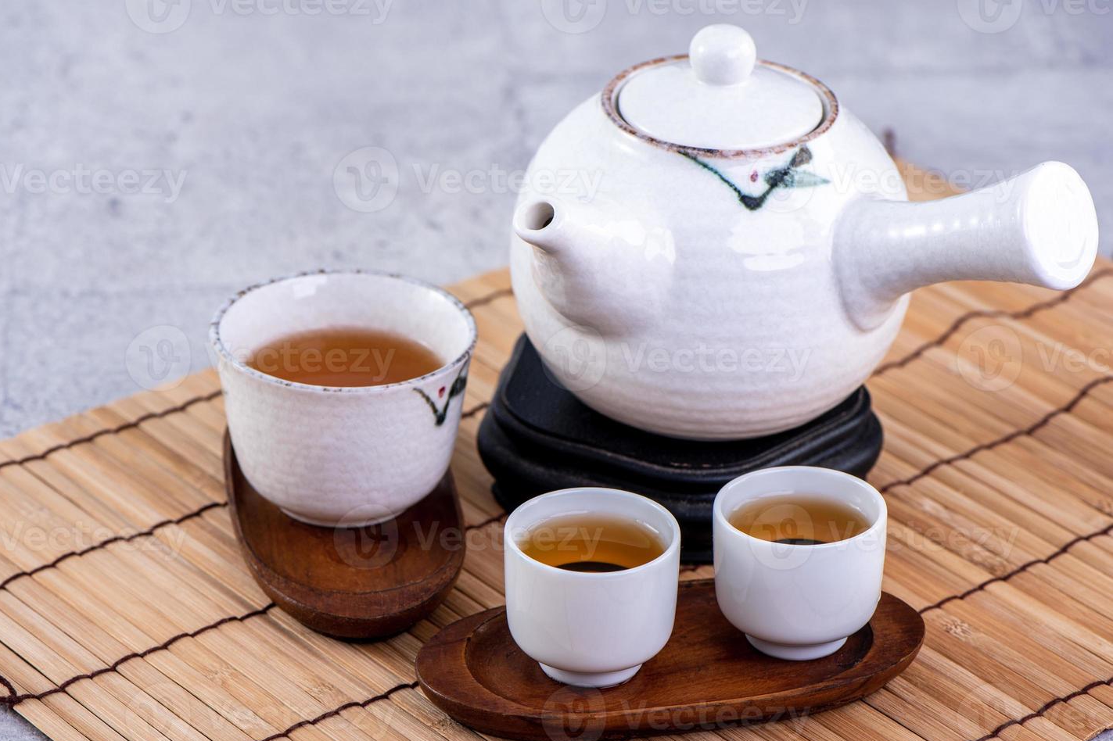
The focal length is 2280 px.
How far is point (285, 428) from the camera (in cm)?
65.5
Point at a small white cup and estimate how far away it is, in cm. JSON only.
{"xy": [342, 423], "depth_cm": 65.1}
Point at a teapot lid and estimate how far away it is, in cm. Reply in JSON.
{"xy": [718, 98], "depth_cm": 66.0}
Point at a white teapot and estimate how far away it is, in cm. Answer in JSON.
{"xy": [749, 242], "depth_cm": 64.2}
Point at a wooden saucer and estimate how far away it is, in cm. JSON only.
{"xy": [664, 682], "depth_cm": 63.0}
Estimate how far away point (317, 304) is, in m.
0.705
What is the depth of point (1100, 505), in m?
0.727
